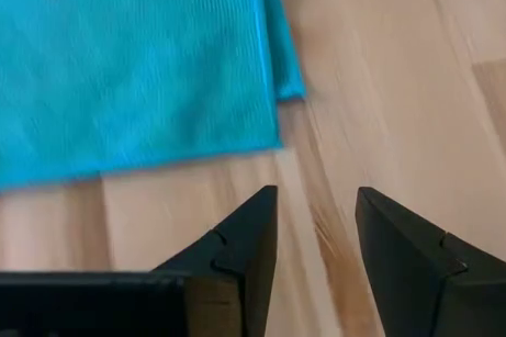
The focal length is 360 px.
Could you tell me the side and height adjustment to line the gripper up with the teal microfiber towel at x=119, y=62, in millimetres? 84 mm left, 36 mm up.
Is the gripper going to be short of the teal microfiber towel at x=119, y=62 even after moving 80 mm in the direction it points? No.
